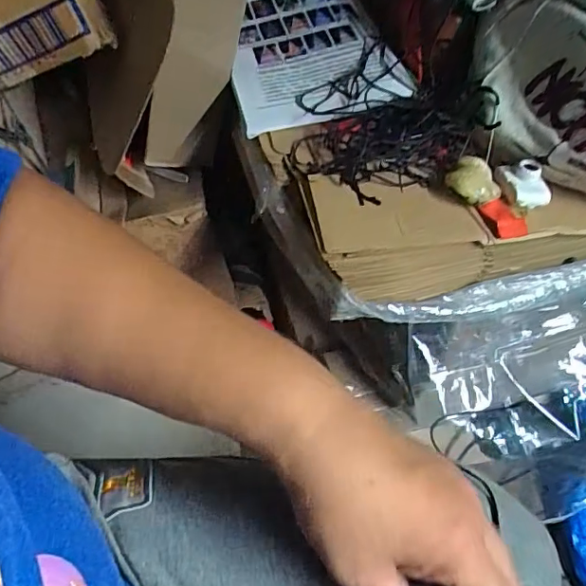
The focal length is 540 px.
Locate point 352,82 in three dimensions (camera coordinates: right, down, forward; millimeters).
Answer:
(53, -188, 480)

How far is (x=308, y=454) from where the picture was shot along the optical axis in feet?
0.743

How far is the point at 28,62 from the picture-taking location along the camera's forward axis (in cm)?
42.7

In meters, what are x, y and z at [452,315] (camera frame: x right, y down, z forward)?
(0.123, 0.017, 0.413)

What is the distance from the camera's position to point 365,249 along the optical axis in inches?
15.73

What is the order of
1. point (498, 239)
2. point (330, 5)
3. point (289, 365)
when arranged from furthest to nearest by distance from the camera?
point (330, 5) > point (498, 239) > point (289, 365)

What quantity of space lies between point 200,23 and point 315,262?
0.889 ft

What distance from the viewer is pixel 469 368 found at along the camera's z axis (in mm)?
429

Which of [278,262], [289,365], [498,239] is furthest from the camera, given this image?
[278,262]

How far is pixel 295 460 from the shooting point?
228 mm

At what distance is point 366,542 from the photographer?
0.224m

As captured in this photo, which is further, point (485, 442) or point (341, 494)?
point (485, 442)

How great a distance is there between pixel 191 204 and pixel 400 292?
243mm

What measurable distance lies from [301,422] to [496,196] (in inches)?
10.87

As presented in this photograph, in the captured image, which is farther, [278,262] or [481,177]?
[278,262]

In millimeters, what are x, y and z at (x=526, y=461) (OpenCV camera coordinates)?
(185, 133, 424)

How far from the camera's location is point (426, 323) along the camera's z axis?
419 millimetres

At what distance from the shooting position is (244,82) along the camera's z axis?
0.507 metres

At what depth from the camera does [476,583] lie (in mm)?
221

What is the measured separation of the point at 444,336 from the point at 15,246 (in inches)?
12.14

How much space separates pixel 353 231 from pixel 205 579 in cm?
25.4

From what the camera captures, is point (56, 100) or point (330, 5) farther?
point (56, 100)

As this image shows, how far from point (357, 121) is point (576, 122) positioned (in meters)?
0.166
